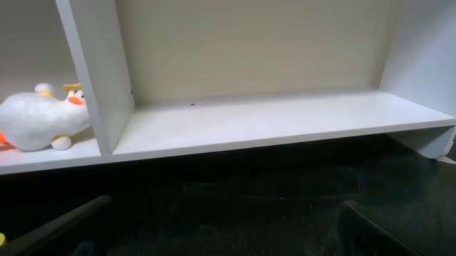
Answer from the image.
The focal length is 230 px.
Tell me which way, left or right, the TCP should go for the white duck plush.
left
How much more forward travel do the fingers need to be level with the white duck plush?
17.8 centimetres
